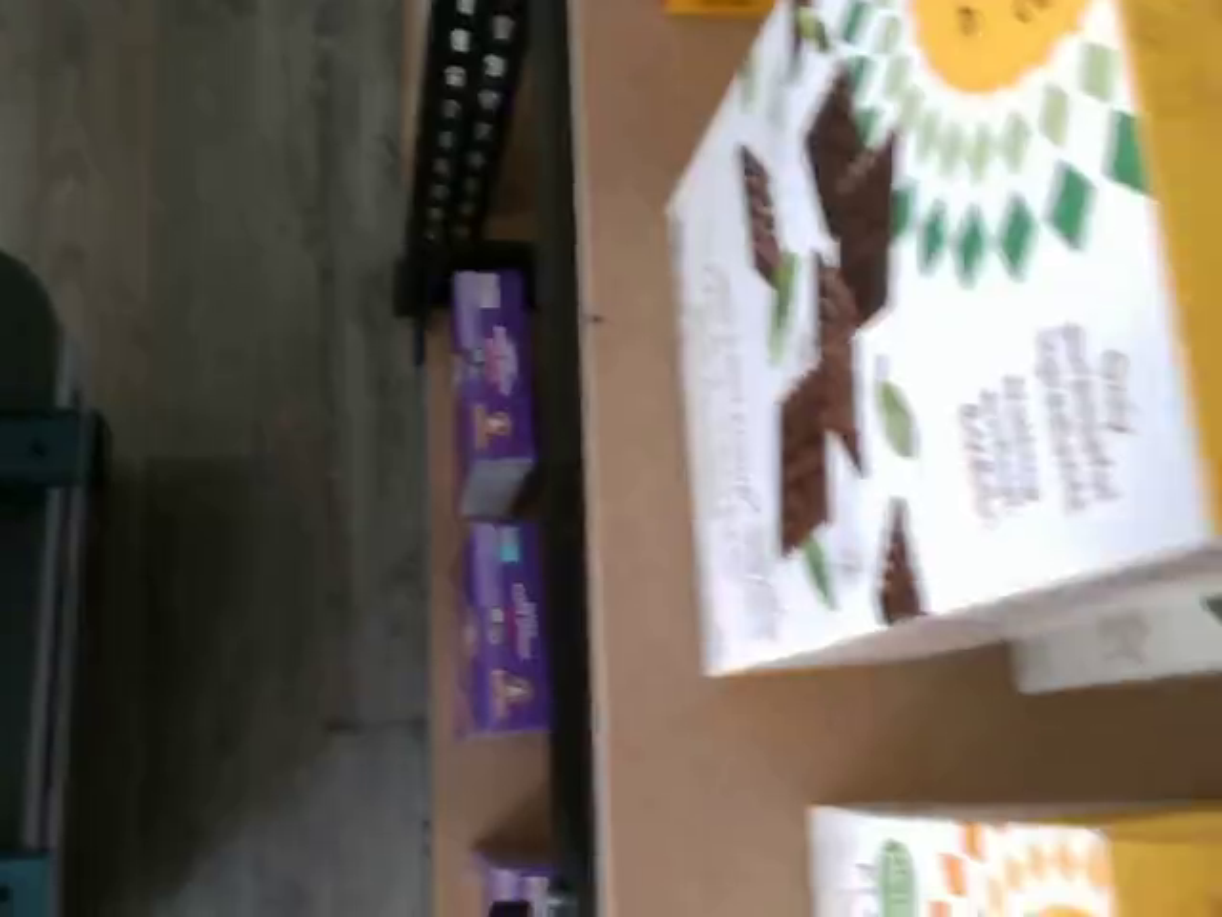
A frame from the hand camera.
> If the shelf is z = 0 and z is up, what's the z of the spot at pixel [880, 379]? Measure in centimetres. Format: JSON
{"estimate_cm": 12.8}
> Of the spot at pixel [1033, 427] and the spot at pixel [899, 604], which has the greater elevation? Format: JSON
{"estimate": "spot at pixel [1033, 427]"}
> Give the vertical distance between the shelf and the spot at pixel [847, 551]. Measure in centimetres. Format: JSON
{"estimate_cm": 10.5}
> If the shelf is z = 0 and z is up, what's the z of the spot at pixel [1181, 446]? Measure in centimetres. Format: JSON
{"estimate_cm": 19.6}
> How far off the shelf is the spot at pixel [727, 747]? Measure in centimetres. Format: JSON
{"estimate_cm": 0.0}
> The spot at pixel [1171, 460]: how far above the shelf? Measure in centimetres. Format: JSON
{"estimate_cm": 19.5}
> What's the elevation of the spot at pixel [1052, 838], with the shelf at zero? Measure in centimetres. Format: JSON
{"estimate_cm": 11.8}
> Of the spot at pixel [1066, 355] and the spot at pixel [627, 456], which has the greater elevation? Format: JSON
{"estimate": "spot at pixel [1066, 355]"}
